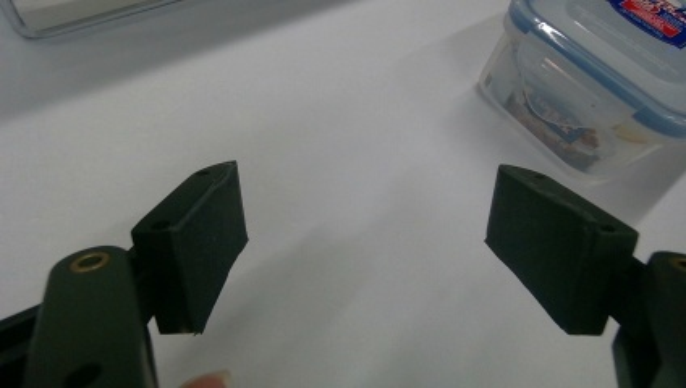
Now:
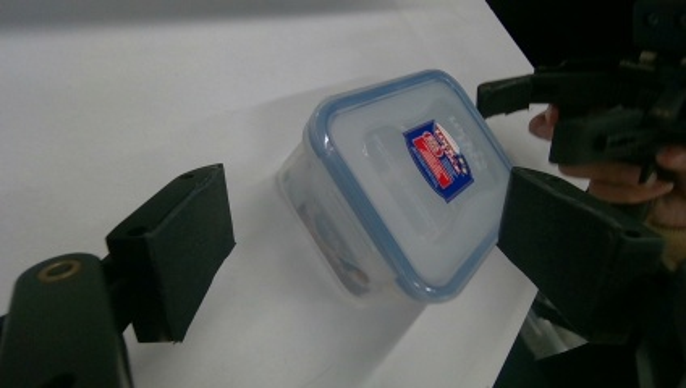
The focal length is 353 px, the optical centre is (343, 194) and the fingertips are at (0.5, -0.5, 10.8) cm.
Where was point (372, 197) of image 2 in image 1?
[591, 50]
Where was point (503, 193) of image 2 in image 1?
out of view
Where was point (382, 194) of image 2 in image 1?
[600, 47]
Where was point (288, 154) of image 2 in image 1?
[487, 59]
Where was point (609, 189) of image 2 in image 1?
out of view
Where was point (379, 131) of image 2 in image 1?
[579, 2]
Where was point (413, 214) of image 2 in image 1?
[640, 60]
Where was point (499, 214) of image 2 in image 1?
out of view
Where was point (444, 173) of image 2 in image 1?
[667, 25]
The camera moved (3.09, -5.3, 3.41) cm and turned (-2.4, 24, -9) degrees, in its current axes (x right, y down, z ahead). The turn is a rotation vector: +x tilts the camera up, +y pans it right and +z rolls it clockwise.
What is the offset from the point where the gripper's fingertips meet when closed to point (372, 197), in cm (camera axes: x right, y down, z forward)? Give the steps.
In image 1: (591, 50)
Lens distortion: small
Corrected for the turn = (591, 50) rotated by (2.4, -24, 9) degrees = (431, 83)
Shift in y = 83 - 197 = -114 px
Pixels from centre = 83 - 194 = -111 px
Depth = (focal length · move down - pixels from centre · move ahead) / shift = (353 · (-5.3) - (-111) · 3.41) / (-114) = (-1870.9 - (-378.51)) / (-114) = -1492.39 / (-114) = 13.1 cm
Right of the camera = (x - centre x) · depth / focal length = (372 - 343) · 13.1 / 353 = 1.1 cm
Down from the camera = (y - centre y) · depth / focal length = (197 - 194) · 13.1 / 353 = 0.1 cm
From the fingertips = (right, down, depth) - fingertips = (1.1, 0.1, 13.1) - (0.5, -0.5, 10.8) = (0.6, 0.6, 2.3) cm
Between the fingers? no
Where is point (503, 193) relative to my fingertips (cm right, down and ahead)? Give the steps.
In image 1: out of view, so can't triangulate
Depth ≈ 18.5 cm
Right of the camera = (x - centre x) · depth / focal length = (503 - 343) · 18.5 / 353 = 8.4 cm
Down from the camera = (y - centre y) · depth / focal length = (193 - 194) · 18.5 / 353 = -0.1 cm
From the fingertips = (right, down, depth) - fingertips = (8.4, -0.1, 18.5) - (0.5, -0.5, 10.8) = (7.9, 0.4, 7.7) cm
Between the fingers? no
